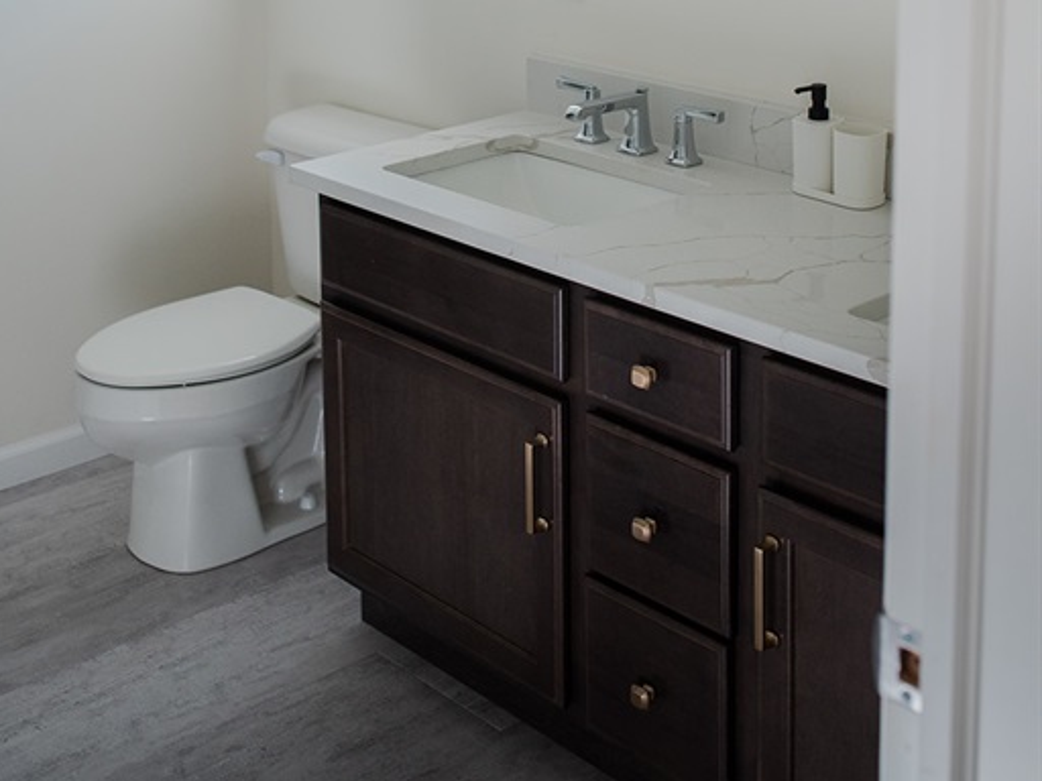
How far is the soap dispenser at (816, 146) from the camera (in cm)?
246.5
